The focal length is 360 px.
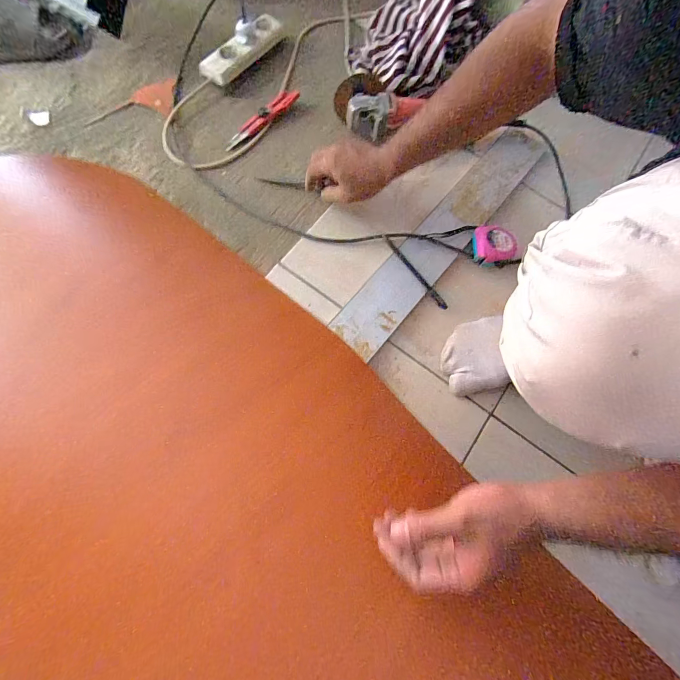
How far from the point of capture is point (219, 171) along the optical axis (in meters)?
0.637

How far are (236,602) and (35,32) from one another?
1029 mm

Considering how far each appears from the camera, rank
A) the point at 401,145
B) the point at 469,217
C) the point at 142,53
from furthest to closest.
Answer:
the point at 142,53
the point at 469,217
the point at 401,145

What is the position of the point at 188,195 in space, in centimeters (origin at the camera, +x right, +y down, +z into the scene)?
(-25.9, -24.7, 61.9)

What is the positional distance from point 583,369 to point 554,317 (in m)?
0.033

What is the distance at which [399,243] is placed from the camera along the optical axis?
588mm

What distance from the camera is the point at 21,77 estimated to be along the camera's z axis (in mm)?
675

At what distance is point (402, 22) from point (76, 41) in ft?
2.081

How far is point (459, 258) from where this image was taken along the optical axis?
58.6cm

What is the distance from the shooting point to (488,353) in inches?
20.79

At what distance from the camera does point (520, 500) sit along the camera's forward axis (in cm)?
30.5

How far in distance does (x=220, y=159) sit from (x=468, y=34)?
507 millimetres

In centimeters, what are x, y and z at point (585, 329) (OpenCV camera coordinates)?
(12.3, -0.5, 18.2)

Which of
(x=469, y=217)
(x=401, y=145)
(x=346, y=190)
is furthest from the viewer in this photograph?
(x=469, y=217)

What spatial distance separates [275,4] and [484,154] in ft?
2.172

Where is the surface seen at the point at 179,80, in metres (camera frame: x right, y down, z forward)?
(-0.310, -0.501, 0.700)

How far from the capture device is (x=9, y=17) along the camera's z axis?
2.202 feet

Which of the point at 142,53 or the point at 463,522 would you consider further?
the point at 142,53

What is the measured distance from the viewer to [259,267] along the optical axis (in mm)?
592

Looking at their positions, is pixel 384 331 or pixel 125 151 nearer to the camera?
pixel 384 331

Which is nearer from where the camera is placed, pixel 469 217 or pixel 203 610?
pixel 203 610

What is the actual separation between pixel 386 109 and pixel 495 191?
23.1 centimetres

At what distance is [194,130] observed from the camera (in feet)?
2.175
